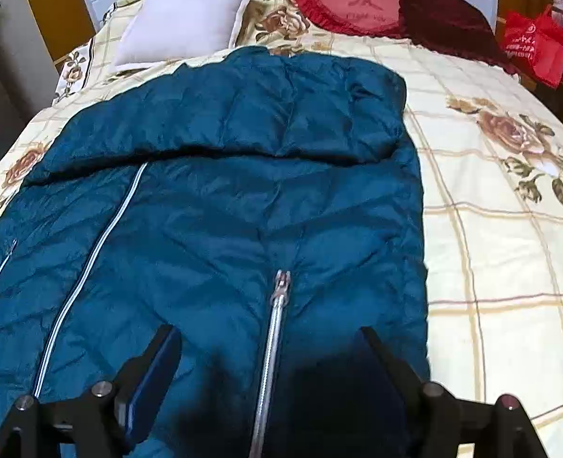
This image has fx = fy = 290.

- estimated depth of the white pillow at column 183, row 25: 26.1 inches.
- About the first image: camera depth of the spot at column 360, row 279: 6.9 inches.
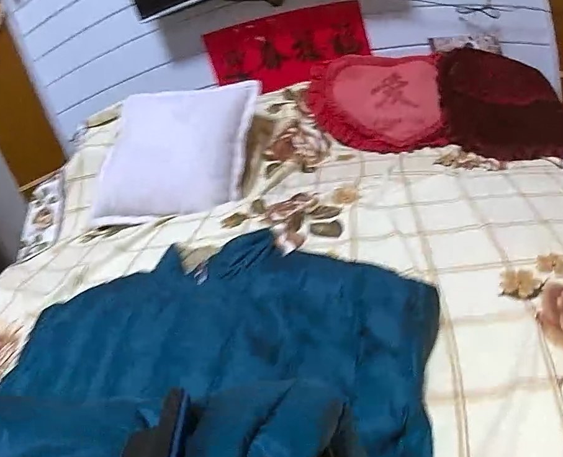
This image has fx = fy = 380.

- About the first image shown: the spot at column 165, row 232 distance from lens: 8.5 inches.
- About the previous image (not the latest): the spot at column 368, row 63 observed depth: 11.9 inches.
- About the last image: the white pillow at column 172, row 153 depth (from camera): 34.3 inches.
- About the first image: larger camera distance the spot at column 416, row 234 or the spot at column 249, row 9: The spot at column 249, row 9.
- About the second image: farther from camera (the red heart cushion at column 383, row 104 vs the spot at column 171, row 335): The red heart cushion at column 383, row 104.
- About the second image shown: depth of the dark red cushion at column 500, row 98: 36.1 inches.
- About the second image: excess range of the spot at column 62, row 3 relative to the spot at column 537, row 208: 18.7 inches.
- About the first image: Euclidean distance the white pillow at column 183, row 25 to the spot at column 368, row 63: 25.9 inches.
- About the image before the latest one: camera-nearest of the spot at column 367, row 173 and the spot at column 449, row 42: The spot at column 367, row 173.
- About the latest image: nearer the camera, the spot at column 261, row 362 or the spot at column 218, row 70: The spot at column 261, row 362.
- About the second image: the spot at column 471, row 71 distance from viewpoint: 37.3 inches.
